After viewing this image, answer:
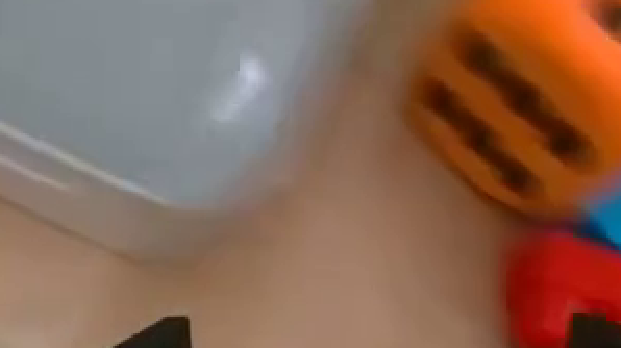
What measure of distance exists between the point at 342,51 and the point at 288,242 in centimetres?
8.3

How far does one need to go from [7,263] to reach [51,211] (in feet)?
0.07

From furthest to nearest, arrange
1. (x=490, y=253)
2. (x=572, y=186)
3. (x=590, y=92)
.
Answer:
(x=490, y=253)
(x=572, y=186)
(x=590, y=92)

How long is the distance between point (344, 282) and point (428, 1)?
0.428 feet

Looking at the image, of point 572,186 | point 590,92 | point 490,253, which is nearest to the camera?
point 590,92

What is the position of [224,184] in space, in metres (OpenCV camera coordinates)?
(-0.030, 0.004, 0.236)

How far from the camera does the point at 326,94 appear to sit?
10.42 inches

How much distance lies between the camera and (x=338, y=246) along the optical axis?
24.3cm

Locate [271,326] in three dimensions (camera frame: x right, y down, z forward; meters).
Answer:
(-0.013, 0.052, 0.227)

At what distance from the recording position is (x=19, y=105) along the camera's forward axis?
8.92 inches

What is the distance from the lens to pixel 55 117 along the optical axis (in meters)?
0.23

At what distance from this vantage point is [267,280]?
0.23m

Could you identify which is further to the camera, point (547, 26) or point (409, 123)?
point (409, 123)

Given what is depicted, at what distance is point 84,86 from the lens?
0.24 meters

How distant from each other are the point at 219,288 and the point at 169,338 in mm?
134

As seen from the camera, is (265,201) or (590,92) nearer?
(590,92)

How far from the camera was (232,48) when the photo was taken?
0.26 m

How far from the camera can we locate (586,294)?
0.751 ft

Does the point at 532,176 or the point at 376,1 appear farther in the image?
the point at 376,1

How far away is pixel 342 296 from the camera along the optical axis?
23.7cm

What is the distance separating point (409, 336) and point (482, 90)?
0.293 feet

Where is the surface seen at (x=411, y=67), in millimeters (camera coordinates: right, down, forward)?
(41, -43, 279)

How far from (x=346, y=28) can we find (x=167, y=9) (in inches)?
2.79
